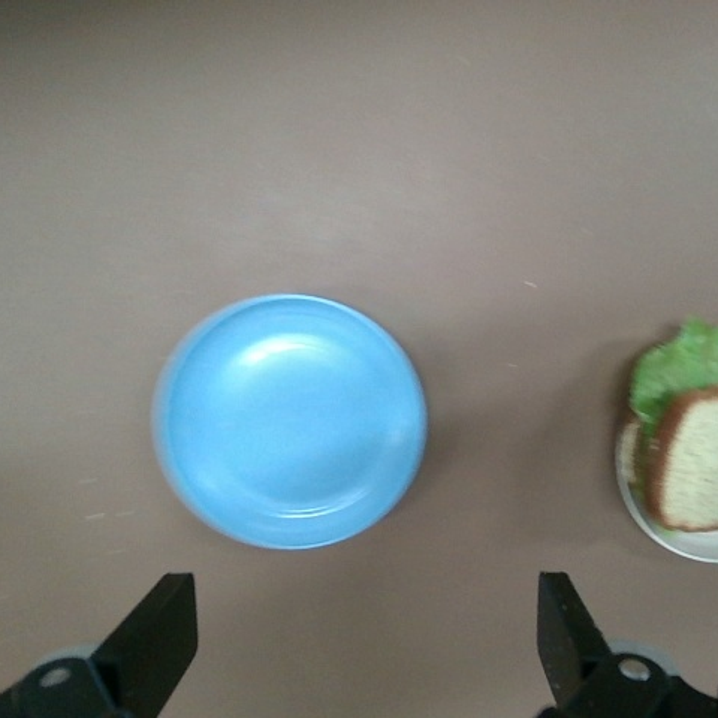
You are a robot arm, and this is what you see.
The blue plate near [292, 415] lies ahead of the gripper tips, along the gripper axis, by 29 cm.
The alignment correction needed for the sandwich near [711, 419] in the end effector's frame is 23 cm right and 0 cm up.
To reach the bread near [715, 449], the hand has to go right.
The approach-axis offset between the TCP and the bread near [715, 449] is 26 cm.
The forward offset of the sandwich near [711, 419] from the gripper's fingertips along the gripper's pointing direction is 25 cm.
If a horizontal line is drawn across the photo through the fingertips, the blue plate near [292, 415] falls above it.
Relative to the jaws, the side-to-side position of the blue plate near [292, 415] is 8 cm left.
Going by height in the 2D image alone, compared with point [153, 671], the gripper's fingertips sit higher.
